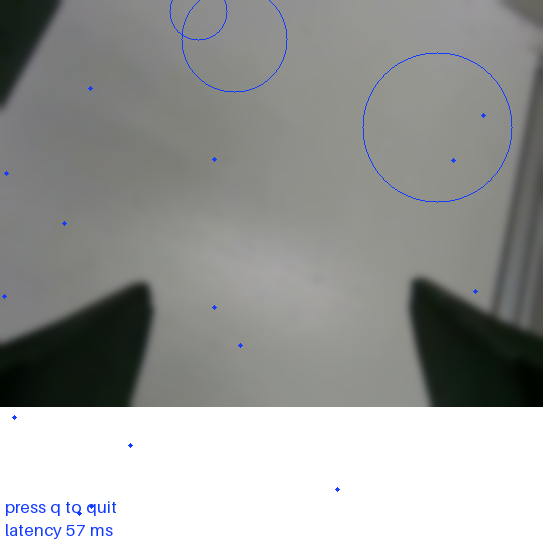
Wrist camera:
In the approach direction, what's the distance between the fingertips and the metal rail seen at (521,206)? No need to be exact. 0.25 metres
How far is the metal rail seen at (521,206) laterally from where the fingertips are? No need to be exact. 0.25 metres right
